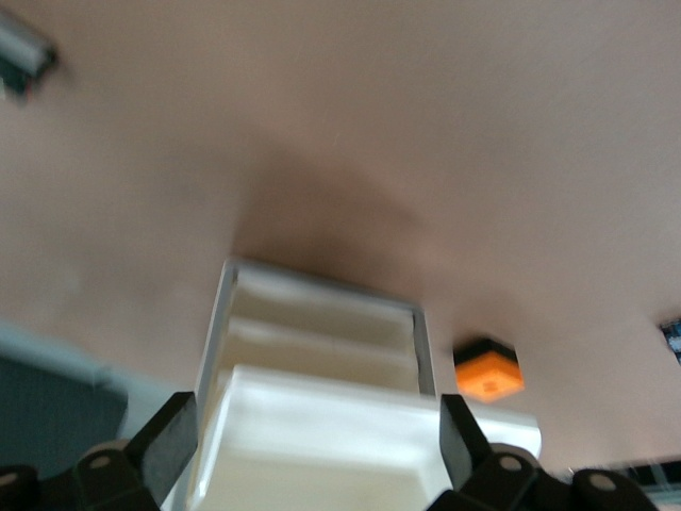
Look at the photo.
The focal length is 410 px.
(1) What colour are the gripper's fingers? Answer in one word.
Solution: Black
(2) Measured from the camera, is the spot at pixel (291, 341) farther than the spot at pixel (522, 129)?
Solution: yep
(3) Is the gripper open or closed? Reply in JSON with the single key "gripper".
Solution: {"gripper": "open"}
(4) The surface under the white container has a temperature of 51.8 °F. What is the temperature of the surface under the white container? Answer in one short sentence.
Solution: The surface's temperature is 51.8 °F.
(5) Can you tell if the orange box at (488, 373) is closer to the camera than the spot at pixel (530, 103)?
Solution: nope
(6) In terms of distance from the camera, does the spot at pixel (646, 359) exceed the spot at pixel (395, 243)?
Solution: yep
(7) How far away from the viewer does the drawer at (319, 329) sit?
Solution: 55.6 cm from the camera.
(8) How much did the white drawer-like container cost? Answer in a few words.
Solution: Can't tell from the photo.
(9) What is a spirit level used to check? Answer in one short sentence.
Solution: It checks whether a surface is perfectly horizontal or vertical.
